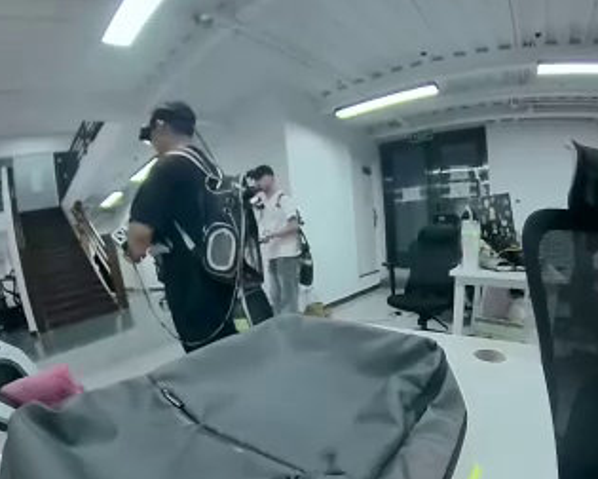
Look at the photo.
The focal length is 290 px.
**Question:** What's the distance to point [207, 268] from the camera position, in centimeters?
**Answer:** 99.3 cm

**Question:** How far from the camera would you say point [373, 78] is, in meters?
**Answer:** 3.474 m

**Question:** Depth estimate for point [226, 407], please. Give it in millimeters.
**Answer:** 243 mm

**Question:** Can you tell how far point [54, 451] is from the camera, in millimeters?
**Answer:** 140 mm

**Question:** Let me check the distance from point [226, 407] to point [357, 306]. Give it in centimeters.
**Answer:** 376.6 cm

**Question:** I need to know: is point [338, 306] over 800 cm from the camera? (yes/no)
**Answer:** no

